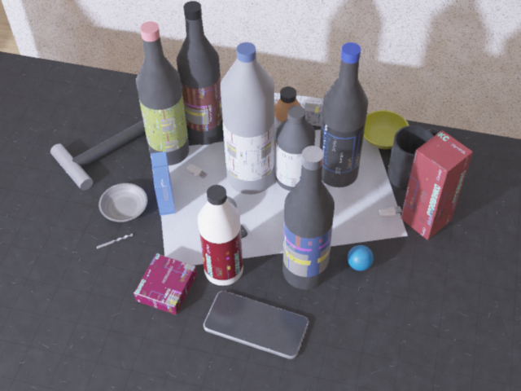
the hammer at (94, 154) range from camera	142 centimeters
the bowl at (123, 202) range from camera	137 centimeters
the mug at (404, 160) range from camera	133 centimeters
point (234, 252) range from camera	121 centimeters
